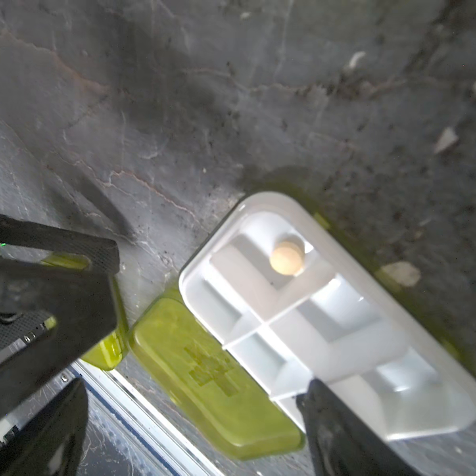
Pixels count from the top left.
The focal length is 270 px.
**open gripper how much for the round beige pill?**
about 1.2 cm

